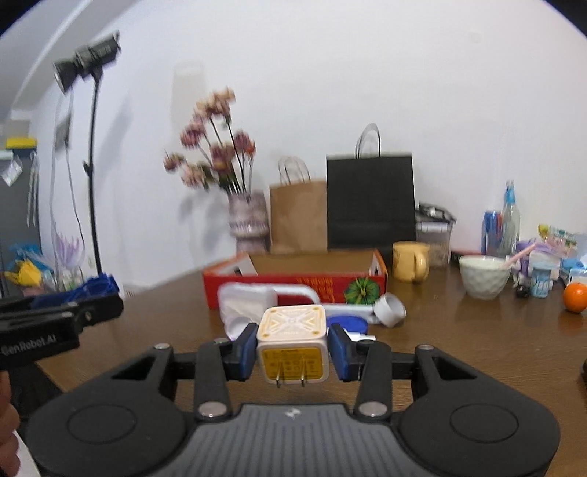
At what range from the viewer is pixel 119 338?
383 mm

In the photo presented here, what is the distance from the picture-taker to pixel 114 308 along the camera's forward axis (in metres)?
0.156

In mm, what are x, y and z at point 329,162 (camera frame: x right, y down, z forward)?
(102, -298, 753)

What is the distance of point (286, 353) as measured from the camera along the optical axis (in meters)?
0.123

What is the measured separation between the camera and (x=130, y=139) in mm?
1130

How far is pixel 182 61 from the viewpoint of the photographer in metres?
0.938

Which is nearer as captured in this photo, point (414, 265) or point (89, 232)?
point (414, 265)

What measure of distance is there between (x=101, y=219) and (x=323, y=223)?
135.0cm

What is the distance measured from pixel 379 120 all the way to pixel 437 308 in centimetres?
63.3

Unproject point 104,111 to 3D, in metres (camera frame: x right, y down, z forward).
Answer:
(-1.163, -0.941, 1.171)

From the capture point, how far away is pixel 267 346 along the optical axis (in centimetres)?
12.3

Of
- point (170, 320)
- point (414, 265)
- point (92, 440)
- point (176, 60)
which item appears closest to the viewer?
point (92, 440)

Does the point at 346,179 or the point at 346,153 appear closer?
the point at 346,179

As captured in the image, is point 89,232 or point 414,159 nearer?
point 414,159

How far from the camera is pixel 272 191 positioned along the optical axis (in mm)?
907

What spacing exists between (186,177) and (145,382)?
0.843 m

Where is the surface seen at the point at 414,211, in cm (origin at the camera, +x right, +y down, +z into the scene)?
(32.8, -14.7, 69.0)

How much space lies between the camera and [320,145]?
2.781ft

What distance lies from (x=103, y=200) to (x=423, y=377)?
1736 millimetres

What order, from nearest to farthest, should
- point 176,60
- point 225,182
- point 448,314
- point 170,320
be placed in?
1. point 448,314
2. point 170,320
3. point 225,182
4. point 176,60

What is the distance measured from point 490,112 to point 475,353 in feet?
2.653

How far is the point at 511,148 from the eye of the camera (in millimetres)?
619

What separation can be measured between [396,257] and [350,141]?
1.408 feet
